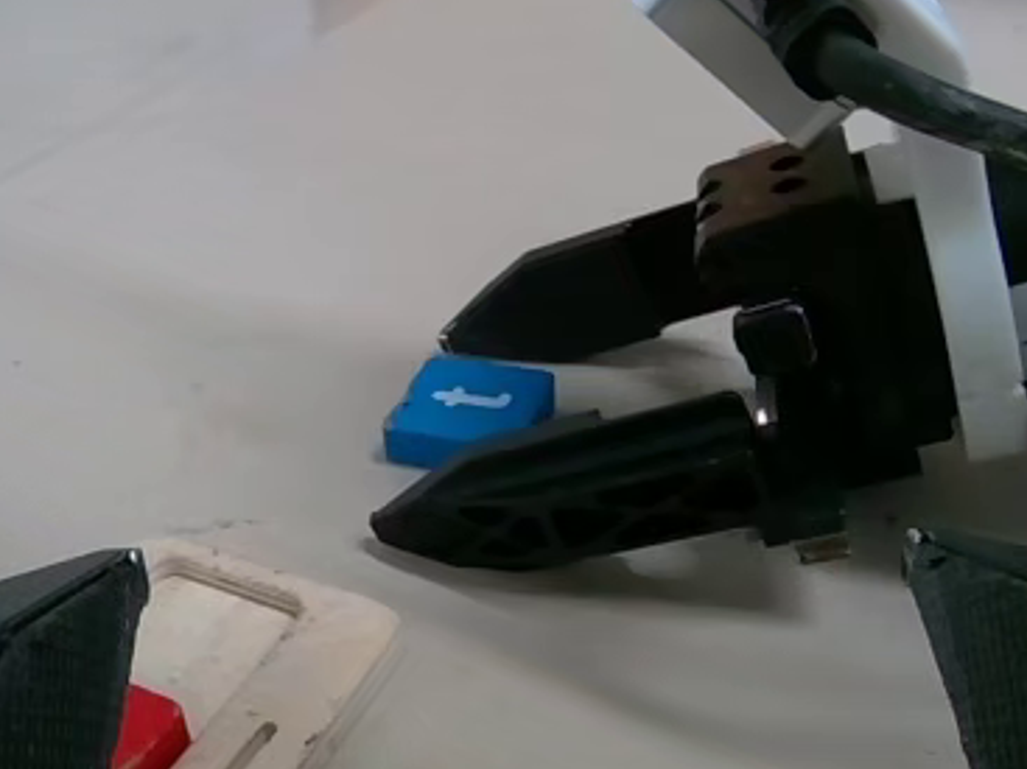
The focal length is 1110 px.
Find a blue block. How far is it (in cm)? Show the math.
Pixel: (460, 404)
Opposite edges: (383, 435), (535, 369)
Size in the image = √((535 − 383)² + (435 − 369)²) = 166 px
True size ≈ 3.7 cm
Distance from the camera = focal length × true size ÷ size in the image = 1110 × 3.7 ÷ 166 = 24.7 cm
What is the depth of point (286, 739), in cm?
17.7
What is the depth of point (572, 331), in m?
0.258
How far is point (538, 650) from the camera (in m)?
0.191
